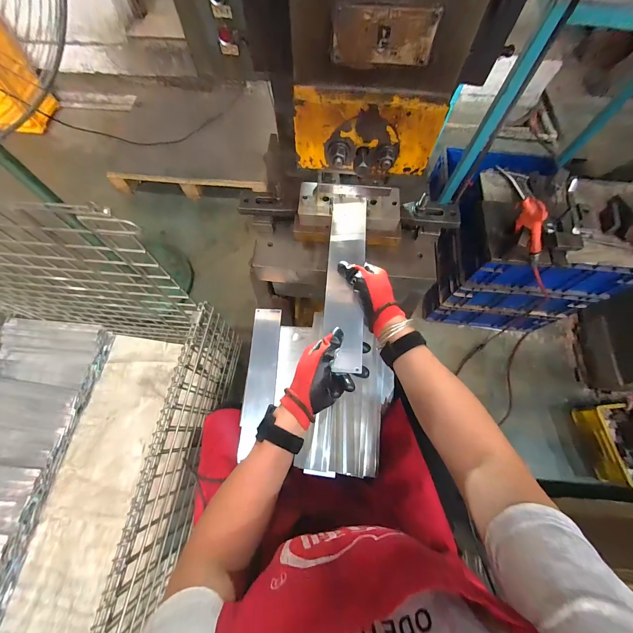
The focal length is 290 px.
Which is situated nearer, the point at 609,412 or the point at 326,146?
the point at 326,146

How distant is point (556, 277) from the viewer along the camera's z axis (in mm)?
860

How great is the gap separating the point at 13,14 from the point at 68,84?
26.7 cm

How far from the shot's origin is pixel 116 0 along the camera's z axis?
47.46 inches

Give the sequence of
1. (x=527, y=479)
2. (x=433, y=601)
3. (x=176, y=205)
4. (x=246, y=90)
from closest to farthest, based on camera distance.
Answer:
(x=433, y=601) < (x=527, y=479) < (x=246, y=90) < (x=176, y=205)

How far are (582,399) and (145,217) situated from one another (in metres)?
1.958

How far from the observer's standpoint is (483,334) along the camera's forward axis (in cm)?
122.6

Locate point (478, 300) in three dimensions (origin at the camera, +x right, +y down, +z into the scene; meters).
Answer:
(0.589, -0.059, 1.041)

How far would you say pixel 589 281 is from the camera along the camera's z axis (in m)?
0.846

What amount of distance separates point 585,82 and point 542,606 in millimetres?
2541

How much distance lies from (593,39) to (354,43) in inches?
91.20

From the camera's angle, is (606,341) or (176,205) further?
(176,205)

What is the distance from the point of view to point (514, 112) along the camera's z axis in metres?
1.462

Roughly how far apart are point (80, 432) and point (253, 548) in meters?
0.940

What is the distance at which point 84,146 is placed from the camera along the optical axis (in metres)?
1.588

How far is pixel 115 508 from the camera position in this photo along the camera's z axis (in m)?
0.863

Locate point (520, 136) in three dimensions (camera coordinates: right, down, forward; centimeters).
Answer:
(109.6, -96.7, 153.5)

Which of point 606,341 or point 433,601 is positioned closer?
point 433,601

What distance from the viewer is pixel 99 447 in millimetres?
916

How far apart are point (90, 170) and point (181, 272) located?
1.054m

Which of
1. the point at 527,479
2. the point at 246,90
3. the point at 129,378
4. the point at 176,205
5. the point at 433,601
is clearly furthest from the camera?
the point at 176,205

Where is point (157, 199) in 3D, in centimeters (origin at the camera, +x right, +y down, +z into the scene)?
(-71.0, -52.3, 127.4)

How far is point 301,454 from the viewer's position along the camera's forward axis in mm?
567
